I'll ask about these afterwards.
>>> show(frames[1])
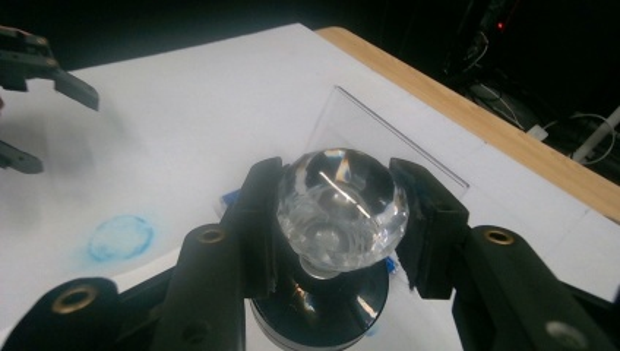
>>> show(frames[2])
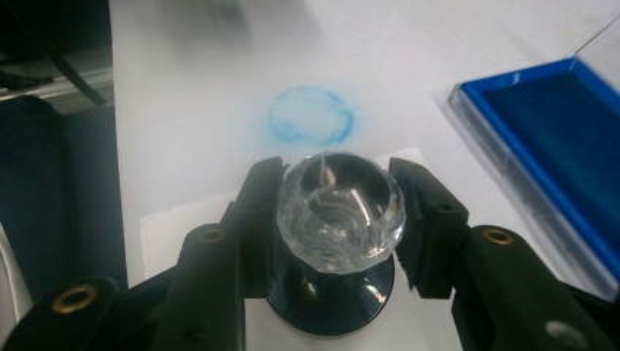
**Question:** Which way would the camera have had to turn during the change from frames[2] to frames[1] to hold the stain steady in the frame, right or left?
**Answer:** left

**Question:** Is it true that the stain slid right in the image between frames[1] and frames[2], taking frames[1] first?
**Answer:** yes

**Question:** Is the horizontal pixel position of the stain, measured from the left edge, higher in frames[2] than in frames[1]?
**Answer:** yes

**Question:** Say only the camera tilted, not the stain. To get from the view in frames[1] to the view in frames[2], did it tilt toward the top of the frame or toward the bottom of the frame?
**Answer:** toward the bottom of the frame

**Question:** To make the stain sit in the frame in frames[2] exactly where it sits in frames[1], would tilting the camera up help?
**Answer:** yes

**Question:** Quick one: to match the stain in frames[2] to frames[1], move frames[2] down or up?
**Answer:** down

